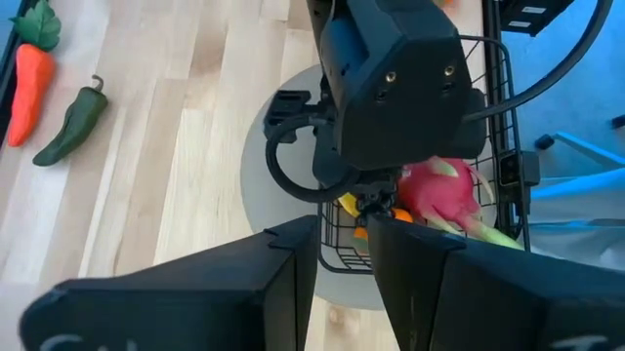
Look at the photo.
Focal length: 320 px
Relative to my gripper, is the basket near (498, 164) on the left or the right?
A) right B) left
A
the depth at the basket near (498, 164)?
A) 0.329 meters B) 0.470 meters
B
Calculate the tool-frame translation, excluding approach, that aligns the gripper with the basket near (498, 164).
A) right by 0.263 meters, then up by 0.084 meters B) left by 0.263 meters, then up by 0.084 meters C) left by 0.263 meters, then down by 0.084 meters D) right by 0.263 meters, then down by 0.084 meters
D
